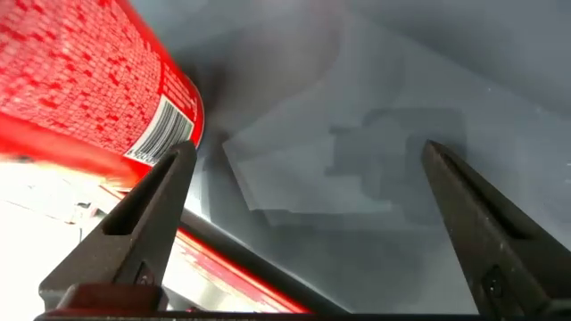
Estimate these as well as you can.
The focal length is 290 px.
Taking depth into account, the surface at (236, 246) and the surface at (316, 74) are 95mm apart.
distance from the surface at (127, 95) to the surface at (236, 249) is roughly 80mm
From the lens, the surface at (417, 188) is about 141mm away.
